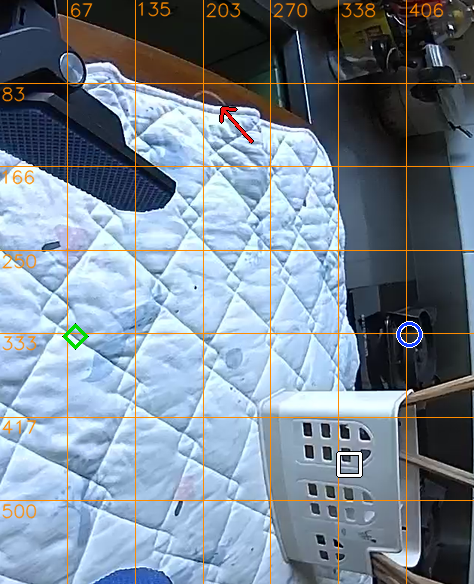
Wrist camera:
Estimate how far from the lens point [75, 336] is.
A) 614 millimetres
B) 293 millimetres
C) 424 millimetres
B
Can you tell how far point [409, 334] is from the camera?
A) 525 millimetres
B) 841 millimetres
B
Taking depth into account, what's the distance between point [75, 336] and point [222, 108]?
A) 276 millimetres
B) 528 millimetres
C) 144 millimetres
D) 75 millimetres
A
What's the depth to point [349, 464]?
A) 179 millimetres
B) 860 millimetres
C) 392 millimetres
C
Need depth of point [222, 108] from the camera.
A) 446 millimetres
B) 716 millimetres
A
